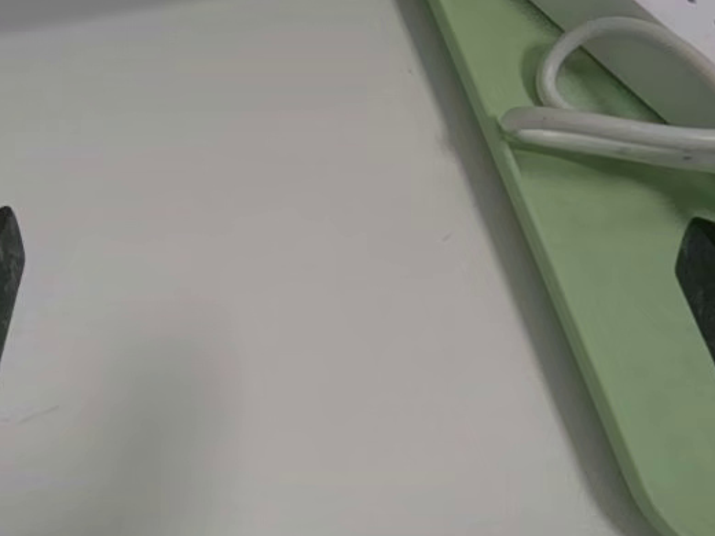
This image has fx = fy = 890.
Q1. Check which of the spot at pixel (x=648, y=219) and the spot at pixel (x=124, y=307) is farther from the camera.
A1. the spot at pixel (x=648, y=219)

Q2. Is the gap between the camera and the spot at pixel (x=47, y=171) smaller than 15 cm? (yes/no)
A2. no

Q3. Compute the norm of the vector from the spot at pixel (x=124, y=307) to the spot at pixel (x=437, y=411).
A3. 9.2 cm

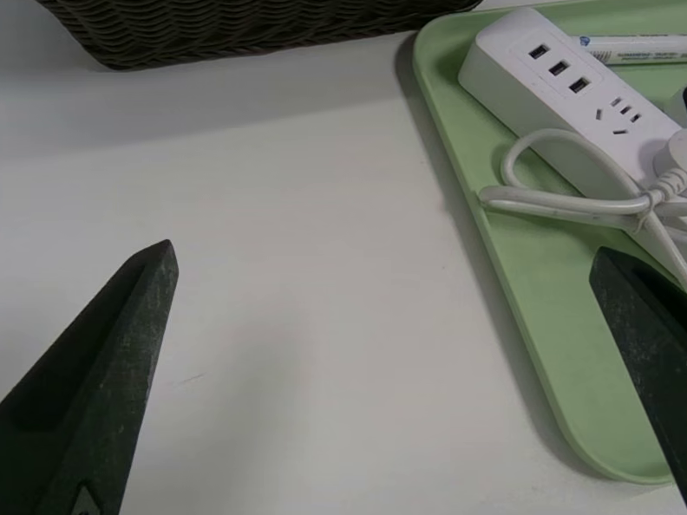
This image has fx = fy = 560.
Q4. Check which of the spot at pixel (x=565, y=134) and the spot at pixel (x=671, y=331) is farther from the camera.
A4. the spot at pixel (x=565, y=134)

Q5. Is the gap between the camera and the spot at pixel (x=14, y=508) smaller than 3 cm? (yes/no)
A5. no

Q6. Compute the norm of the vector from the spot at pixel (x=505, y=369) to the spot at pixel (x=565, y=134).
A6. 11.9 cm

